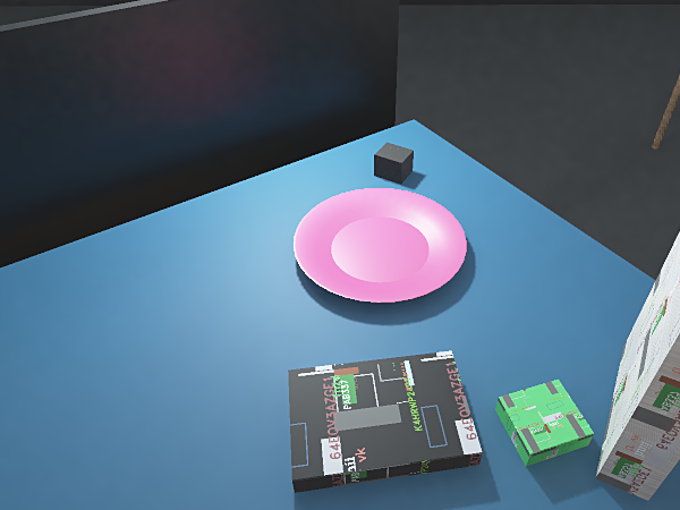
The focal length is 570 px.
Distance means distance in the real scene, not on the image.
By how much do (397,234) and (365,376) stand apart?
0.942 feet

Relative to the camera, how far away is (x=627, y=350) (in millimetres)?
659

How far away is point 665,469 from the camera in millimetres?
516

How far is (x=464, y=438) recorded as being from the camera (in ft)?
1.949

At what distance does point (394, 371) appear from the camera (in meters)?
0.662

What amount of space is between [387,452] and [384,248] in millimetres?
343

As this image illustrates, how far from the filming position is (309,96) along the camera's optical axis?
1.072 meters

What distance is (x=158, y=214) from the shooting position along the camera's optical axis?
939mm

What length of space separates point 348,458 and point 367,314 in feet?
0.730

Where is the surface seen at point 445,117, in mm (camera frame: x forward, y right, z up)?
(2480, 473, 612)

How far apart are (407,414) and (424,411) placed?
1.9 centimetres

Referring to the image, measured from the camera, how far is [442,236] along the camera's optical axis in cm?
85.9

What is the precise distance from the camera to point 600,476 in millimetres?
572

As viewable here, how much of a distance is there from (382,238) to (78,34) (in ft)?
1.659

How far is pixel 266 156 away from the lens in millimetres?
1097

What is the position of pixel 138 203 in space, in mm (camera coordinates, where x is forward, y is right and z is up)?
(1007, -341, 88)

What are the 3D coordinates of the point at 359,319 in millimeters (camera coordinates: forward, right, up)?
(759, 28, -86)
